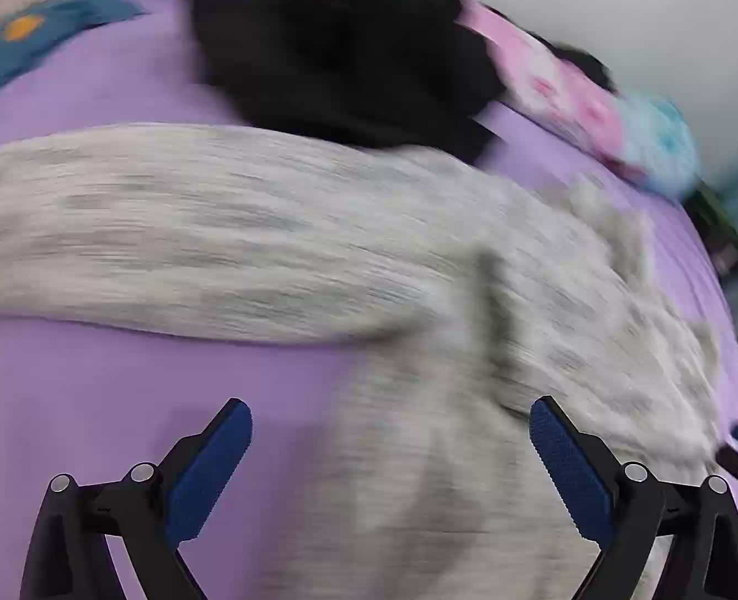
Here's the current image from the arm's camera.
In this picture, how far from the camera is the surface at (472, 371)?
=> About 18.9 centimeters
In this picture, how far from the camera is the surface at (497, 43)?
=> About 57.3 centimeters
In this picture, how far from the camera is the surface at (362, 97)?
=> About 27.7 centimeters
